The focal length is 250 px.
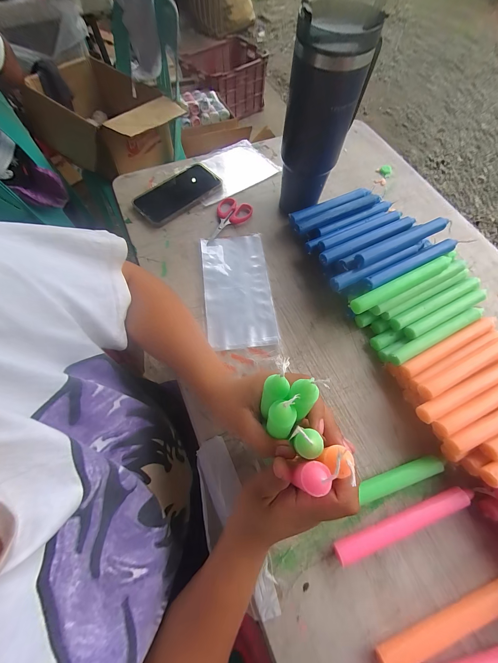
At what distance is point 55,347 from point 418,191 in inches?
25.40

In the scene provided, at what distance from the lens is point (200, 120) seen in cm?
123.1

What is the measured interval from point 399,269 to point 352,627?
1.306 feet

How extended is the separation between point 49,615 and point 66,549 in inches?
1.27

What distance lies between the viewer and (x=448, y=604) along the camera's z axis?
0.815ft

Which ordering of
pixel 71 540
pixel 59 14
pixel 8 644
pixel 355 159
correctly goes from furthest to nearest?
pixel 59 14, pixel 355 159, pixel 71 540, pixel 8 644

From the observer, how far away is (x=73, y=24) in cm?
83.9

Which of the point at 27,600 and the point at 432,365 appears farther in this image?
the point at 432,365

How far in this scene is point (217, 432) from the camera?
0.311 m

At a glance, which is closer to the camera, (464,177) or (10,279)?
(10,279)

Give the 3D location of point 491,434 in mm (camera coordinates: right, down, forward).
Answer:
(263, 112, 274)

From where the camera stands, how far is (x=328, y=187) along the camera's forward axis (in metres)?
0.500

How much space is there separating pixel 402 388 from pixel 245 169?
48.3 centimetres

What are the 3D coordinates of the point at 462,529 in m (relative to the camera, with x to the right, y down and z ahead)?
(0.237, 0.220, 0.280)

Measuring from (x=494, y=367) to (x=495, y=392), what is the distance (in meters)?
0.033

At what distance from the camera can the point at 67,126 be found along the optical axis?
0.820 meters

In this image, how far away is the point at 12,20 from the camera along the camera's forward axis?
2.652ft

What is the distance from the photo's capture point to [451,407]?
285 millimetres

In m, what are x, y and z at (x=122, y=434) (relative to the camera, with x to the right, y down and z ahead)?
(-0.133, 0.109, 0.267)

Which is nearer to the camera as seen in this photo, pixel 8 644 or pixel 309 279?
pixel 8 644

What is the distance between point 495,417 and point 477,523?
0.120 m

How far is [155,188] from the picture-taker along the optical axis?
0.465 metres

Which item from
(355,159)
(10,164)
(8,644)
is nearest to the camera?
(8,644)
